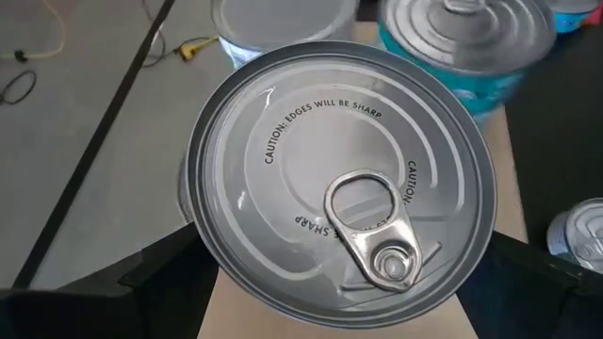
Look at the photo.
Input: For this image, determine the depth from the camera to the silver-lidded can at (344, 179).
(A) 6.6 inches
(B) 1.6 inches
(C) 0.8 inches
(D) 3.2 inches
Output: (D)
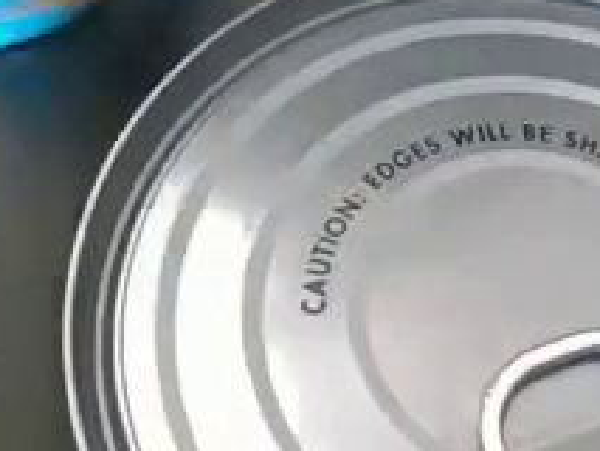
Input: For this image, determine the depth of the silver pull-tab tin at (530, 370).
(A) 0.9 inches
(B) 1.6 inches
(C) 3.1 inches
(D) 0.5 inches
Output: (C)
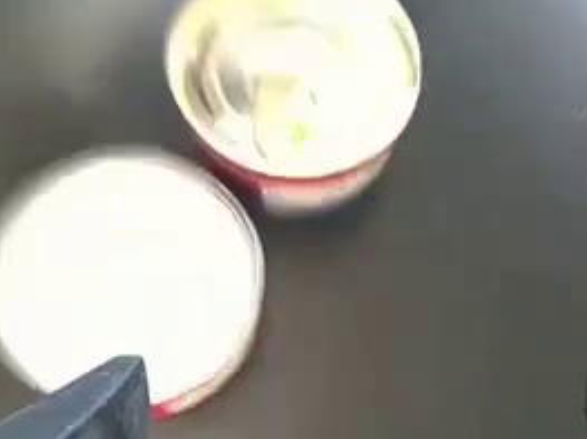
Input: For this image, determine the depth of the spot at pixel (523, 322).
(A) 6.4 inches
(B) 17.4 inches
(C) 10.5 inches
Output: (C)
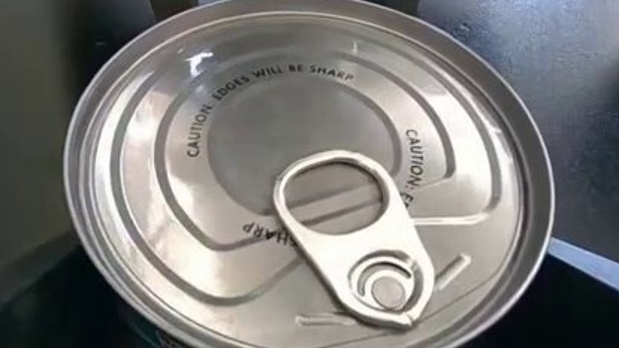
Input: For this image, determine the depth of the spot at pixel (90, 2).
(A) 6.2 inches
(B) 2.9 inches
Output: (A)
